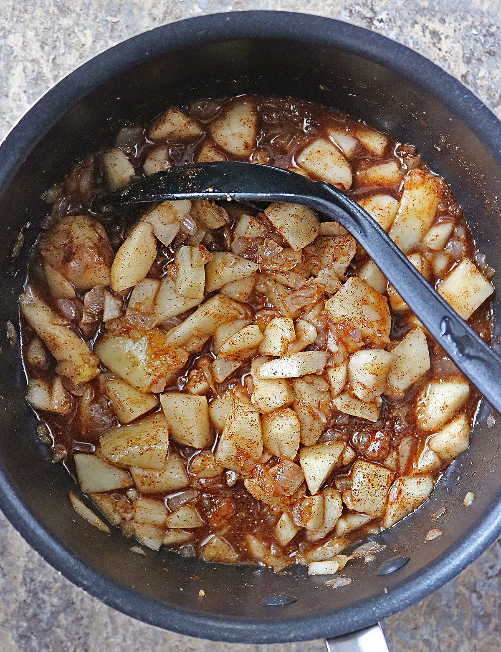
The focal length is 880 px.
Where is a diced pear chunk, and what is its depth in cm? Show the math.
Position in the image: (59, 340)
Opposite edges: (21, 294), (90, 378)
Span in the image = sqrt((90 - 21)**2 + (378 - 294)**2) = 109 px
Physical span ~ 4.0 cm
Distance from the camera = focal length * physical span / span in the image = 880 * 4.0 / 109 = 32.3 cm
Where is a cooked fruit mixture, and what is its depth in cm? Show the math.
Position in the image: (249, 341)
Opposite edges: (219, 103), (278, 569)
Span in the image = sqrt((278 - 219)**2 + (569 - 103)**2) = 470 px
Physical span ~ 17.6 cm
Distance from the camera = focal length * physical span / span in the image = 880 * 17.6 / 470 = 33.0 cm
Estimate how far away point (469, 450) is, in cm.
33.7
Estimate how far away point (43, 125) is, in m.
0.290
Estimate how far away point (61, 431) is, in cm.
33.1
